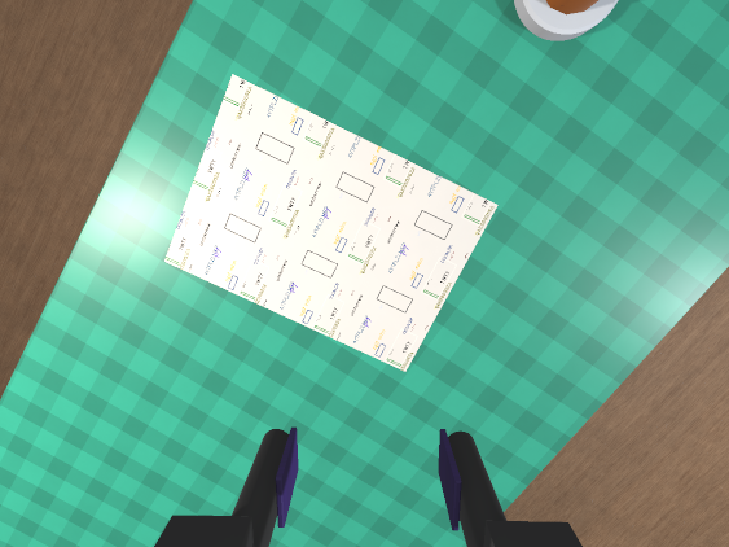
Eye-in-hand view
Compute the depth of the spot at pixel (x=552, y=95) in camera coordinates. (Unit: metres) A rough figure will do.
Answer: 0.36 m
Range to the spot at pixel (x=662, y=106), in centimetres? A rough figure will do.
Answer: 36 cm
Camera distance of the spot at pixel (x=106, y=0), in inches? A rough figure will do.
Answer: 42 in
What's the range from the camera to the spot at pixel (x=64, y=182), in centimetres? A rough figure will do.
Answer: 119 cm
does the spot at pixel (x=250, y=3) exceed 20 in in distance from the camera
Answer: no
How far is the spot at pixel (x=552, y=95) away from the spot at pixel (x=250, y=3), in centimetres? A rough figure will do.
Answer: 30 cm
